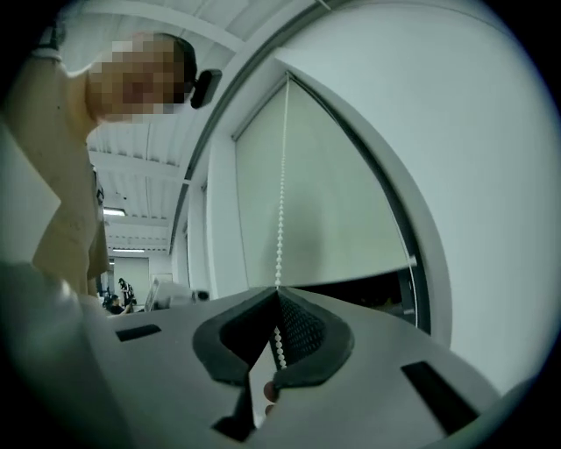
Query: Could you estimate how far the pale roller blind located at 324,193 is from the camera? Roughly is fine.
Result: roughly 51 cm
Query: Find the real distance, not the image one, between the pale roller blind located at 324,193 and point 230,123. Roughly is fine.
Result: roughly 114 cm
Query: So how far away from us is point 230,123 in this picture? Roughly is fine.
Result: roughly 102 cm
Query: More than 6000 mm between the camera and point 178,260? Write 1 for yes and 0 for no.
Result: 0
